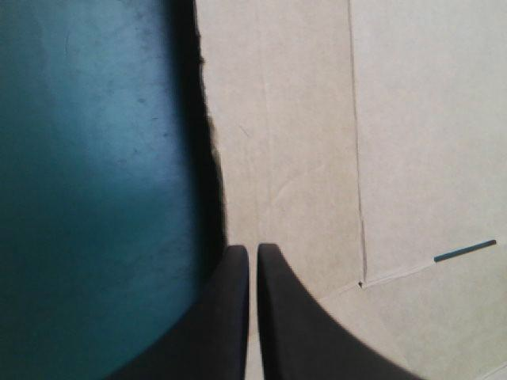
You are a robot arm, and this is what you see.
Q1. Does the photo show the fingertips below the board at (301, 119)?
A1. yes

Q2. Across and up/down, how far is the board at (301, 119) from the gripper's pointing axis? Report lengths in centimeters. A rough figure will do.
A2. 3 centimeters right, 2 centimeters up

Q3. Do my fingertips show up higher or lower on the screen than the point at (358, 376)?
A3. higher

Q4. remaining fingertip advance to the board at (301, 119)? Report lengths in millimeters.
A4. 113 millimeters

